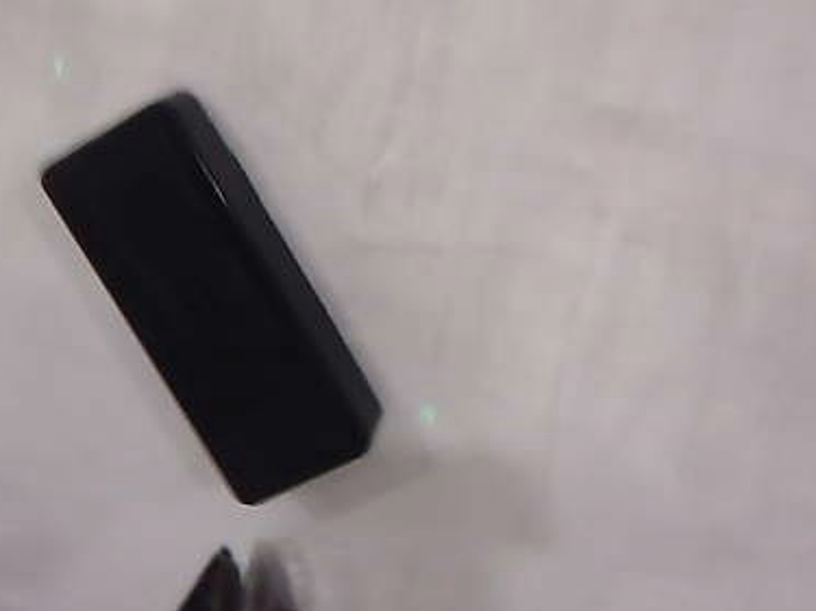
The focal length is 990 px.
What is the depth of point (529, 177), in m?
0.293
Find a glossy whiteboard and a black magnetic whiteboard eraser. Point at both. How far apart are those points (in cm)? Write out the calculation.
Glossy whiteboard: at (666, 105), depth ~ 28.0 cm
Black magnetic whiteboard eraser: at (212, 296), depth ~ 29.5 cm
Offset across the image ~ 14.2 cm
Depth offset = 29.5 - 28.0 = 1.5 cm
Straight-line distance = sqrt(offset across the image**2 + depth offset**2) = sqrt(14.2**2 + 1.5**2) = 14.3 cm
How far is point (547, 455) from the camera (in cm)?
31.0
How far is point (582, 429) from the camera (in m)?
0.306
